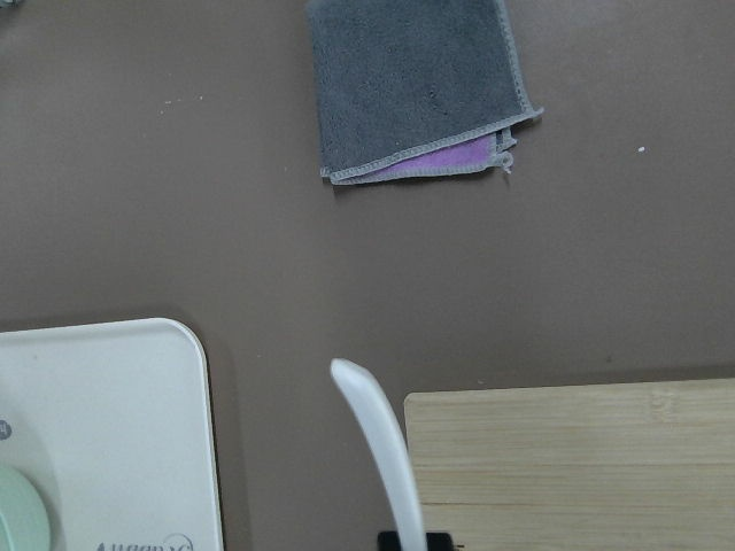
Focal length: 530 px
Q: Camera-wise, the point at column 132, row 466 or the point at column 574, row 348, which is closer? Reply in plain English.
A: The point at column 574, row 348 sits closer.
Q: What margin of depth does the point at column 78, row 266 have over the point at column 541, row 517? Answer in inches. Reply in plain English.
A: by 4.0 inches
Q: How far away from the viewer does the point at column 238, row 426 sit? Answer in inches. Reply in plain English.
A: The point at column 238, row 426 sits about 14.5 inches away.
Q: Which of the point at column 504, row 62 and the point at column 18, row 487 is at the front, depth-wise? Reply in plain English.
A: The point at column 504, row 62, by the look of it.
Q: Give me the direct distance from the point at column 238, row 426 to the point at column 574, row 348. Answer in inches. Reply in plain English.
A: I'd say 9.0 inches.
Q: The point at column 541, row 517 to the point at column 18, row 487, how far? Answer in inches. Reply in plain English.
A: Approximately 14.3 inches.
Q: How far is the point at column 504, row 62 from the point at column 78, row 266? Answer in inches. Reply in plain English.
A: My estimate is 13.3 inches.
